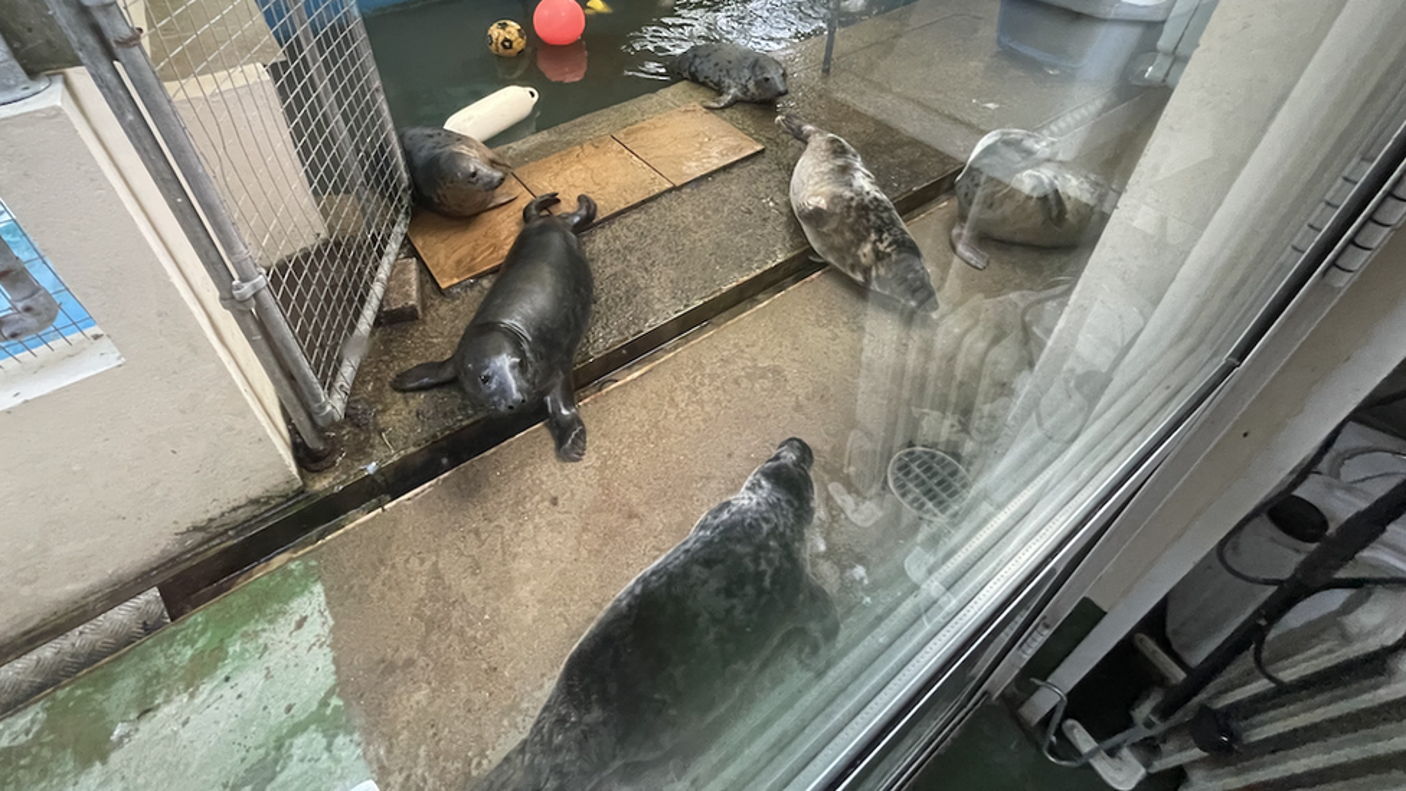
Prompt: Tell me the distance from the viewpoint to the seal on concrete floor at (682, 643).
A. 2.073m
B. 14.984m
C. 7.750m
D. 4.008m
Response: A

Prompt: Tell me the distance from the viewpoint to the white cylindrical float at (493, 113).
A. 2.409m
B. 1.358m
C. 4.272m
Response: C

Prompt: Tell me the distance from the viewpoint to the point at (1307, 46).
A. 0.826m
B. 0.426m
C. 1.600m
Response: C

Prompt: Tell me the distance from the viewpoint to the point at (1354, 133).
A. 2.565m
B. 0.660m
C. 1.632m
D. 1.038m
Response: C

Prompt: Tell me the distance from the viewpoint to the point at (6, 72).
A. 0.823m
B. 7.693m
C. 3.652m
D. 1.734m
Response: D

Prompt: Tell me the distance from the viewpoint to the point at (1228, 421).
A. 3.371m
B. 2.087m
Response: B

